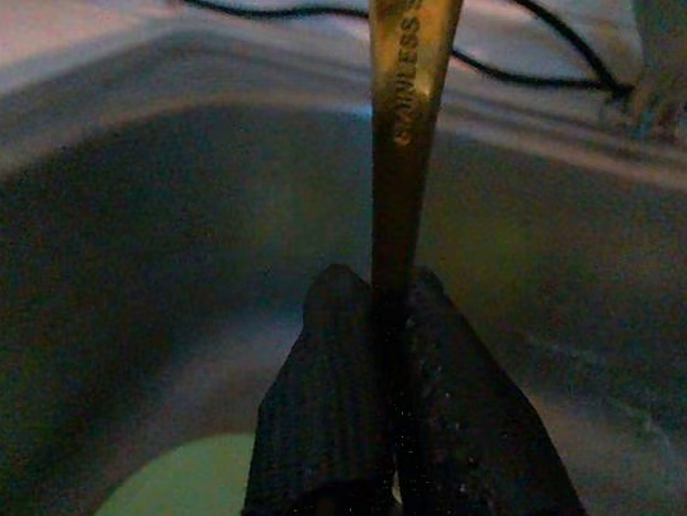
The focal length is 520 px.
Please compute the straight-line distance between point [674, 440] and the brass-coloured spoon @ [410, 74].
approximately 12.0 inches

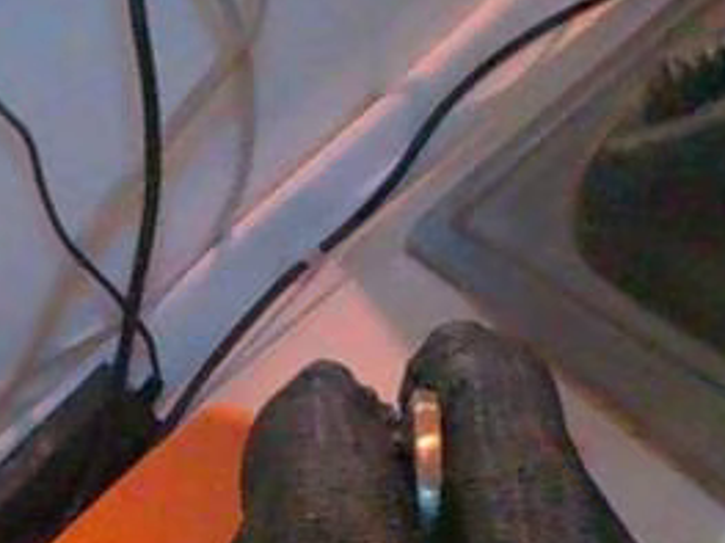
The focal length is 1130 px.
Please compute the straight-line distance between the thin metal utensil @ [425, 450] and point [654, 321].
approximately 10.8 inches

